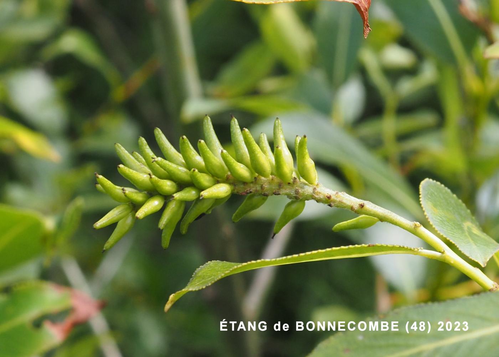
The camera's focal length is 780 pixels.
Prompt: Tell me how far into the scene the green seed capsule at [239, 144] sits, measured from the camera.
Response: The camera is 11.9cm from the green seed capsule at [239, 144].

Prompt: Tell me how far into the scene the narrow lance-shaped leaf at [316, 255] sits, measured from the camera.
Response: The camera is 11.6cm from the narrow lance-shaped leaf at [316, 255].

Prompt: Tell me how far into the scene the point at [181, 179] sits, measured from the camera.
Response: The camera is 11.7cm from the point at [181, 179].

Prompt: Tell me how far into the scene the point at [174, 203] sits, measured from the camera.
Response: The camera is 11.5cm from the point at [174, 203].

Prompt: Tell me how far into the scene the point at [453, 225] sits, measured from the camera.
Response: The camera is 12.3cm from the point at [453, 225].

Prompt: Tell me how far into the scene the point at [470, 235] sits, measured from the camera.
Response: The camera is 12.2cm from the point at [470, 235].

